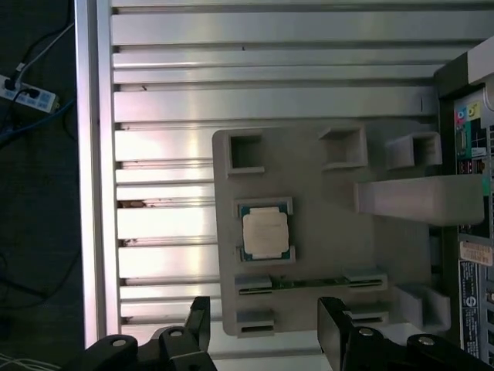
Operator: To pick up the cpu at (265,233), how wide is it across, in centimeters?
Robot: It measures about 4.4 cm.
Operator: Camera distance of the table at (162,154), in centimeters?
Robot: 31.2 cm from the camera.
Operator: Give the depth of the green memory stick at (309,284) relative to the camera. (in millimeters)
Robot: 298 mm or so.
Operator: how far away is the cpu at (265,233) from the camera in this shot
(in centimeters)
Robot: About 29.3 cm from the camera.
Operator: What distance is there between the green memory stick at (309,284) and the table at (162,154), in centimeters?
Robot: 19.7 cm or so.
